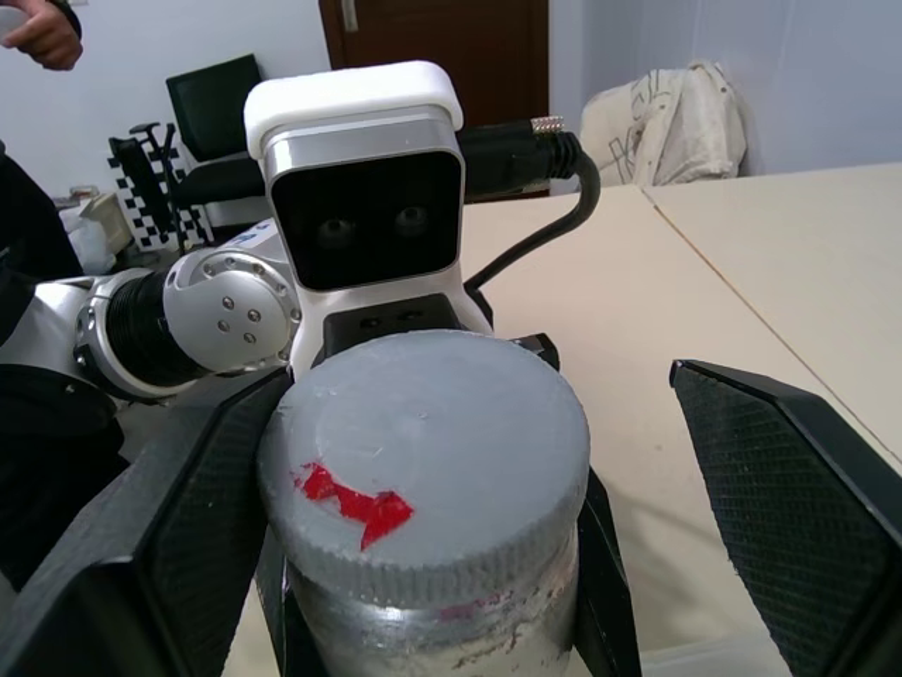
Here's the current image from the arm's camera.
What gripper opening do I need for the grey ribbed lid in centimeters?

4.5

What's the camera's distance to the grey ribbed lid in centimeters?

7.8

